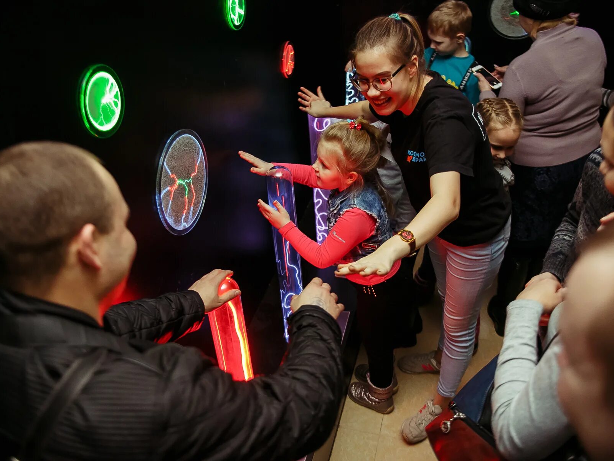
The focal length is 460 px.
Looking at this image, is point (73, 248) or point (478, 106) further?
point (478, 106)

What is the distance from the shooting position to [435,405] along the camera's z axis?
2.34m

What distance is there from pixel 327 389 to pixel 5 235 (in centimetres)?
67

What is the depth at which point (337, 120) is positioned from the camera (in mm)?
2844

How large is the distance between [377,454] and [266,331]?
0.84m

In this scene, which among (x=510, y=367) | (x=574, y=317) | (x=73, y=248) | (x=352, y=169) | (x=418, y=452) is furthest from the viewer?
(x=418, y=452)

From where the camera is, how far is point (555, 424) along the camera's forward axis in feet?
2.88

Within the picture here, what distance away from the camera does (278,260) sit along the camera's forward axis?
238 cm

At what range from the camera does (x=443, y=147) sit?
154 cm

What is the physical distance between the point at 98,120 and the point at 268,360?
4.99 feet

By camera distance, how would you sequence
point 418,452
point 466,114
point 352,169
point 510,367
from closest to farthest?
point 510,367 → point 466,114 → point 352,169 → point 418,452

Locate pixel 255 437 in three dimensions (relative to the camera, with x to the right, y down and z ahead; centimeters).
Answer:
(-10, 38, 86)

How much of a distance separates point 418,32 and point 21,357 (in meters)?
1.61

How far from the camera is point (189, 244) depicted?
1804 millimetres

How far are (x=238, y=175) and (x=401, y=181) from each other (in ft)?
2.71

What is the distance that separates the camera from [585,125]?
7.98 feet

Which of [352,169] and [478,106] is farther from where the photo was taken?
[478,106]

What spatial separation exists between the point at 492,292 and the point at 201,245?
2.37 metres

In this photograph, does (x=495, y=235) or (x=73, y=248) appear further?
(x=495, y=235)

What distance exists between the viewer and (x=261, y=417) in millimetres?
876

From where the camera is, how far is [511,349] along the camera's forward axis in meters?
1.08

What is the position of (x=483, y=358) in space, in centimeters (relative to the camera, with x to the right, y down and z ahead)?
(108, 78, 284)

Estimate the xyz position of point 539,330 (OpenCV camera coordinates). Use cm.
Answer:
(65, 28, 129)
